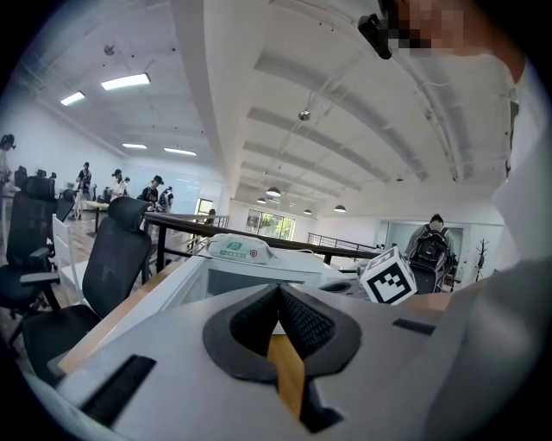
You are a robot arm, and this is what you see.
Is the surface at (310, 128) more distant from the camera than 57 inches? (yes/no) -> yes
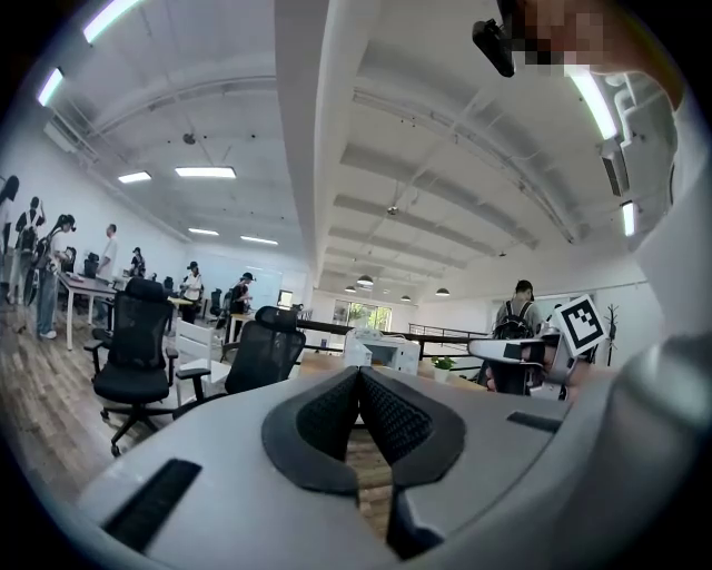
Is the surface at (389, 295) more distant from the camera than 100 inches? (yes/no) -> yes
